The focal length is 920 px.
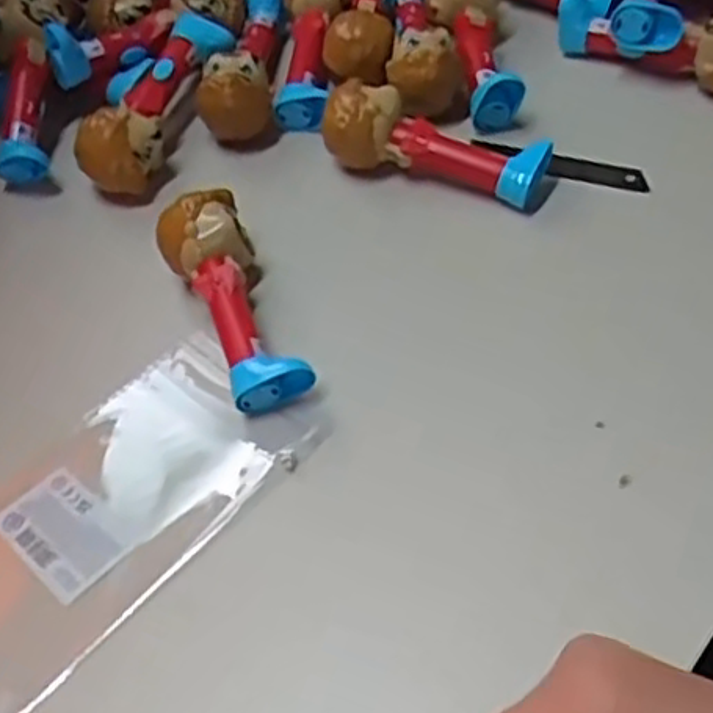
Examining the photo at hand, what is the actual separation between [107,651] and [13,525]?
0.08m

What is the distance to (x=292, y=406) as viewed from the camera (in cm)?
43.0

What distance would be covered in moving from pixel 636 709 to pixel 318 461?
0.19m

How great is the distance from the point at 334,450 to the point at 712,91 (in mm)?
310

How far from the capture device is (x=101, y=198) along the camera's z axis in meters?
0.53

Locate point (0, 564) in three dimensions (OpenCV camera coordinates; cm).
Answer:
(-15.3, 9.0, 39.3)

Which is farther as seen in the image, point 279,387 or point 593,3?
point 593,3

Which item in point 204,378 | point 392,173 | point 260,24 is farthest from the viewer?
point 260,24

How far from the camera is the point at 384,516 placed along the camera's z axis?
0.42m

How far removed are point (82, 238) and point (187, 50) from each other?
0.425 ft

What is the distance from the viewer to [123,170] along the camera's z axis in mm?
513

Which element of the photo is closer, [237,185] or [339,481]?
[339,481]

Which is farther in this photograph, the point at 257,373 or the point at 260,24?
the point at 260,24

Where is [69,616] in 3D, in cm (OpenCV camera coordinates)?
(-11.8, 10.7, 37.3)

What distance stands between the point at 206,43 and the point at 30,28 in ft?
0.32

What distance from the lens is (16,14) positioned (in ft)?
1.76

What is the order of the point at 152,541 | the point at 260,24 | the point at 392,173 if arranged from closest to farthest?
the point at 152,541 < the point at 392,173 < the point at 260,24

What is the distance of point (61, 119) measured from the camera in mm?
579

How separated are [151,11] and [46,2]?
0.213 feet

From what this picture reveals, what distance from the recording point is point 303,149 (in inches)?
21.20

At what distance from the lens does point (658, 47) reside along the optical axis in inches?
21.02

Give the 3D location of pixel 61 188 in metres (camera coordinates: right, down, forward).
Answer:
(-0.172, -0.097, 0.547)

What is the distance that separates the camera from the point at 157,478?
414 millimetres
